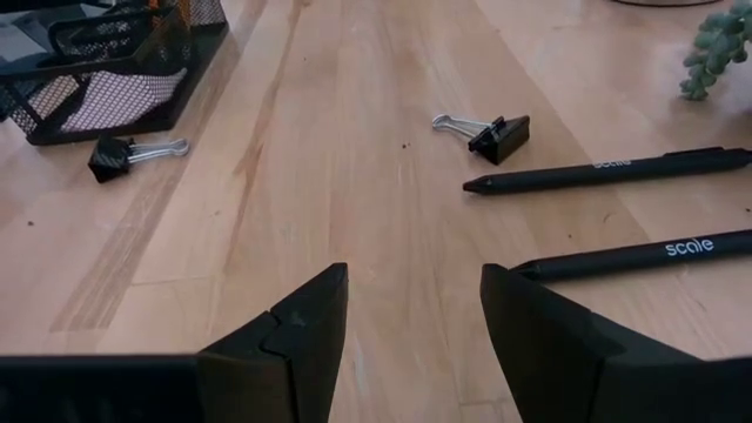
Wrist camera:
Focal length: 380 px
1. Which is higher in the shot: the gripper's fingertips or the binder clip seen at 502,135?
the binder clip seen at 502,135
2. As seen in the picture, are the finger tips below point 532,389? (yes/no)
no
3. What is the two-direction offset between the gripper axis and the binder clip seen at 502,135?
right by 2.2in and up by 0.9in
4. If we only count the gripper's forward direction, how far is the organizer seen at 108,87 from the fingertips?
8.2in
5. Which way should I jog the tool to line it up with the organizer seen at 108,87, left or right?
left
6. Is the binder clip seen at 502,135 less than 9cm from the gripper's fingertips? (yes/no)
no
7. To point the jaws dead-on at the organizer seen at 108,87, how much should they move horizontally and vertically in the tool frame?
left by 8.6in and up by 1.8in
